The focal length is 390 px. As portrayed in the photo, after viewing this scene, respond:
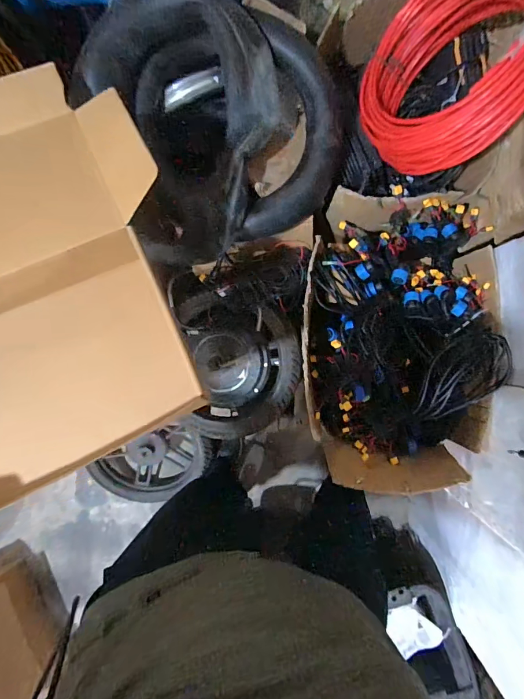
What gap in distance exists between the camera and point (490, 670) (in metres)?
0.789

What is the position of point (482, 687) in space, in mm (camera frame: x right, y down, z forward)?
(497, 755, 908)

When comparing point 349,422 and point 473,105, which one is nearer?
point 473,105

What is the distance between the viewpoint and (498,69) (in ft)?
1.831

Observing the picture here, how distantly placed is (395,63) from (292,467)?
111.1cm

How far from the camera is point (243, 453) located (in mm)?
1215

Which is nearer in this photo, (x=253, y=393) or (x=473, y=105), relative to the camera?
(x=473, y=105)

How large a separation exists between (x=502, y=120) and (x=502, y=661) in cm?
97.4

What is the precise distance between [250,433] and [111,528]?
0.521 metres

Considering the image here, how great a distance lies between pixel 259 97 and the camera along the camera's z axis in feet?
2.333

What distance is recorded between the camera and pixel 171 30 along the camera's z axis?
26.36 inches

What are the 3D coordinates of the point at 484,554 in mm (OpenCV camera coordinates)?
(458, 416, 807)

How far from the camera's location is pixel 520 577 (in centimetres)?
69.9

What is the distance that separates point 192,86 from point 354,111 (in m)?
0.344

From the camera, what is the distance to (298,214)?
77.4 centimetres

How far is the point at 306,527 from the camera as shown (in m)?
1.235

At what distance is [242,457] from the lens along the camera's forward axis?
1213 millimetres

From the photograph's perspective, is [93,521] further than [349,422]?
Yes

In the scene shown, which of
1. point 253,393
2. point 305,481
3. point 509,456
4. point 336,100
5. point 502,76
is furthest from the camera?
point 305,481

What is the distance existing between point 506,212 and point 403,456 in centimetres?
56.5

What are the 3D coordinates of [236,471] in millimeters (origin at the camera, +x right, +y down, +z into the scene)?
(-73, 366, 1214)

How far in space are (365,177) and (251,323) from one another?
415 mm

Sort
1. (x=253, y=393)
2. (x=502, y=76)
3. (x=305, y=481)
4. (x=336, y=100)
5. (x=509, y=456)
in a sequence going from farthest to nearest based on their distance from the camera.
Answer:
(x=305, y=481), (x=253, y=393), (x=336, y=100), (x=509, y=456), (x=502, y=76)
